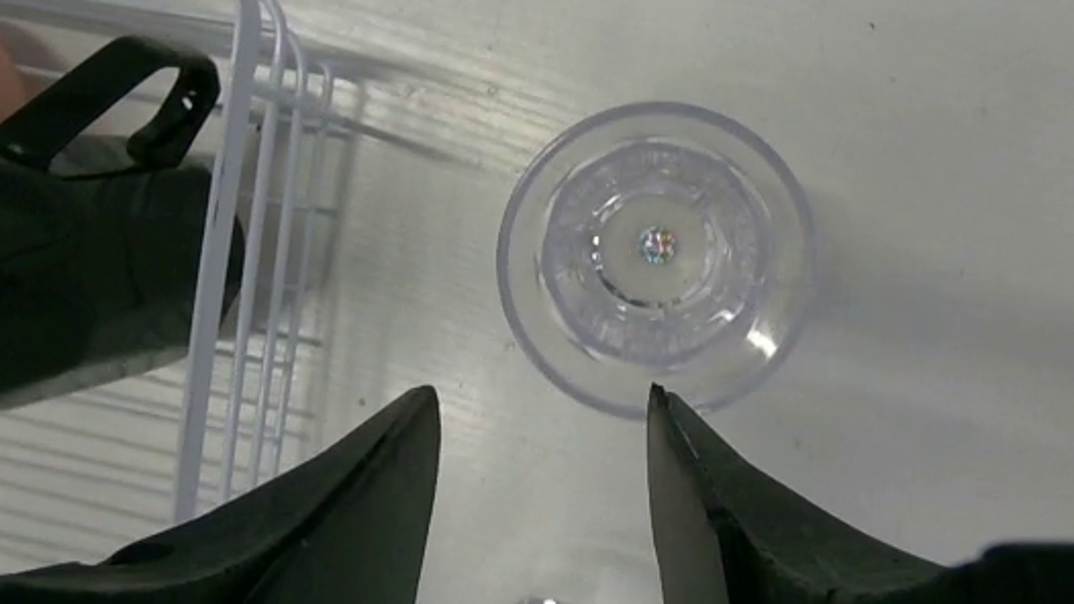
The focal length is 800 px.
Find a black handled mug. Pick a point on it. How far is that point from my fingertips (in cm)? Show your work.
Where the fingertips would meet: at (538, 410), depth: about 14.9 cm
Black handled mug: at (50, 237), depth: about 19.9 cm
Forward = object depth - fingertip depth = 19.9 - 14.9 = 5.0 cm
Right of the fingertips: about -12.4 cm
Down from the fingertips: about -3.7 cm
Total distance = sqrt(forward^2 + right^2 + down^2) = sqrt(5.0^2 + (-12.4)^2 + (-3.7)^2) = 13.9 cm
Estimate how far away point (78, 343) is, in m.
0.217
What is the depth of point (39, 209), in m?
0.197
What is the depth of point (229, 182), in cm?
19.5
